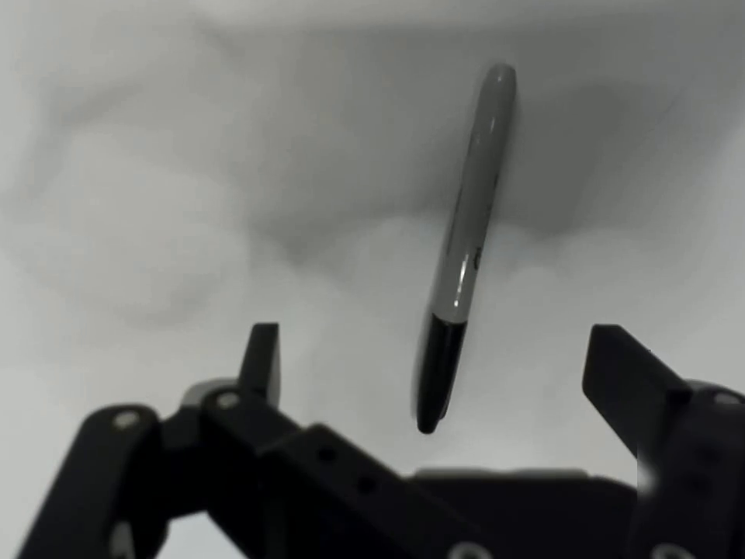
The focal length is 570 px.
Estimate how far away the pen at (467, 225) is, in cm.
21.4
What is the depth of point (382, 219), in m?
0.205
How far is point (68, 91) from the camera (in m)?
0.190
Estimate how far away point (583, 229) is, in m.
0.206
